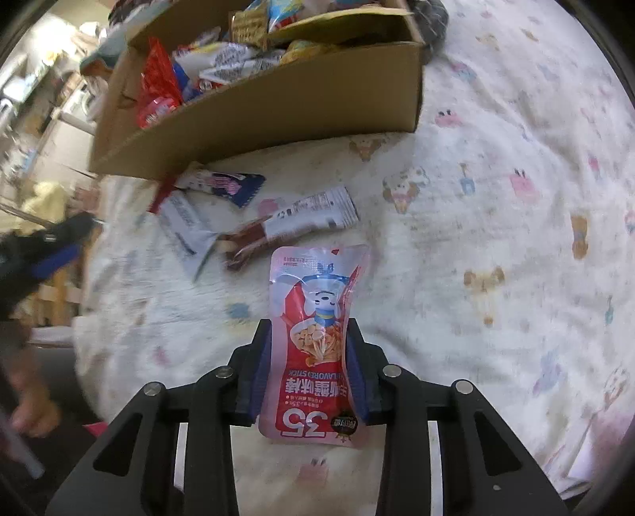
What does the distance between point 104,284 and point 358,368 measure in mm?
341

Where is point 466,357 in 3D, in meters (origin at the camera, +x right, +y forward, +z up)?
(0.079, 0.096, -0.046)

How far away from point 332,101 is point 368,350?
0.441 feet

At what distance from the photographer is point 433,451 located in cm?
9.2

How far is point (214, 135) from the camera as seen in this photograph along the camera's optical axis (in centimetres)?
15.7

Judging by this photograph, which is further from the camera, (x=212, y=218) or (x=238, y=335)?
(x=212, y=218)

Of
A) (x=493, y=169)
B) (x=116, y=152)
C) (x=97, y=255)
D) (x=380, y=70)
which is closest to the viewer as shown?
(x=380, y=70)

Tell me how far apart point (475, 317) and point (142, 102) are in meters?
0.32

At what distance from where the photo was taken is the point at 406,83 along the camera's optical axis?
0.10m

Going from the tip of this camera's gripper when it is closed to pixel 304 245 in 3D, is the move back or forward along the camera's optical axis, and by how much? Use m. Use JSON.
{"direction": "forward", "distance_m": 0.020}

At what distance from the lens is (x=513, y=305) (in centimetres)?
9.1

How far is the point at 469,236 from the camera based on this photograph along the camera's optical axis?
0.11 metres

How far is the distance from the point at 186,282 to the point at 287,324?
11.4 cm

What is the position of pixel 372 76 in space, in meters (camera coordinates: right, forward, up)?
(0.033, 0.094, 0.095)

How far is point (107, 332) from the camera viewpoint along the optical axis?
0.22 metres

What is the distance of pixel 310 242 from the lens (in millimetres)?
148

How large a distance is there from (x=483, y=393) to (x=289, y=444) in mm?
111

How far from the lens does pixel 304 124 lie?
151 mm

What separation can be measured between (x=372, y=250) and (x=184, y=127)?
149 millimetres

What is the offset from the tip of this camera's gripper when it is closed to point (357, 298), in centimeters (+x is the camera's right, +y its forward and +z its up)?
(2.6, 0.2, 1.8)

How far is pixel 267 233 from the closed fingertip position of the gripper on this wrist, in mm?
67

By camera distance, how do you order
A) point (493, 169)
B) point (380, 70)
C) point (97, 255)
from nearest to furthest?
point (380, 70) < point (493, 169) < point (97, 255)

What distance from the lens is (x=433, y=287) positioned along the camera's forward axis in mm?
115

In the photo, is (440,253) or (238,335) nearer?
(440,253)

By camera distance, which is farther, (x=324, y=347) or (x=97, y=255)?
(x=97, y=255)

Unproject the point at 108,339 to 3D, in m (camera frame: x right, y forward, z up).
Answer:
(-0.249, 0.220, -0.095)

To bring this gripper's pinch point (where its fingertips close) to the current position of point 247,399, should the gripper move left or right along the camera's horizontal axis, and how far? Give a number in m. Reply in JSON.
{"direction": "left", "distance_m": 0.020}
